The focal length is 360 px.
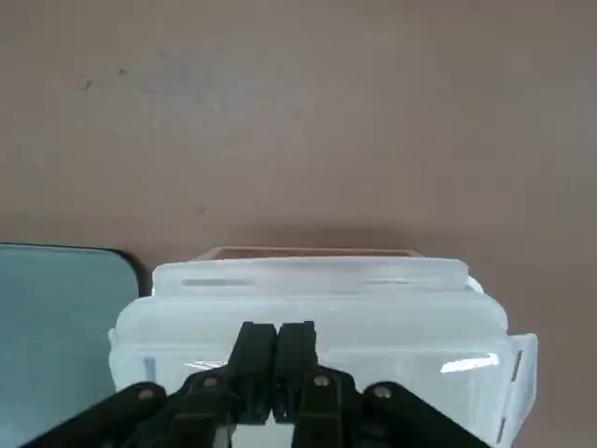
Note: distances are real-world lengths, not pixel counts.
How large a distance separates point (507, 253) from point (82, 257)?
394 mm

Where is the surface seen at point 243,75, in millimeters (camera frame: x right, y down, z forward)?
(-50, -132, 310)

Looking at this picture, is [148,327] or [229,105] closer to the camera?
[148,327]

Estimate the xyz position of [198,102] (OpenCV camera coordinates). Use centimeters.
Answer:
(-9.0, -11.0, 31.5)

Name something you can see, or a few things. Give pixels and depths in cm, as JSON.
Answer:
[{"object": "lid", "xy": [392, 314], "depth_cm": 18.3}]

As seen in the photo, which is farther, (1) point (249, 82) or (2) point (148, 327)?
(1) point (249, 82)

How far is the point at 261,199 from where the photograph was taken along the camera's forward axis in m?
0.327

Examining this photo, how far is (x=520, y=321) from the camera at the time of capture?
1.115ft

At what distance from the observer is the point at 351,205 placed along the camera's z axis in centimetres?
32.6

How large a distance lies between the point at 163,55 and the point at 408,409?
1.072 ft

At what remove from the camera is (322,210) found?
32.7 centimetres

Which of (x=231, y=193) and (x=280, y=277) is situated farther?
(x=231, y=193)

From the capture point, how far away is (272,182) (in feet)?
1.064

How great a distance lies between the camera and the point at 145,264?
13.33 inches

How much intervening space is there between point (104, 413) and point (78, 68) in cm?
32.6

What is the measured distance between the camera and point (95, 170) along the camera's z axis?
1.070ft

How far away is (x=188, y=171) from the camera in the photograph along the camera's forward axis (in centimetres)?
32.4

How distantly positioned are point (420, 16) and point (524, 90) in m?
0.109
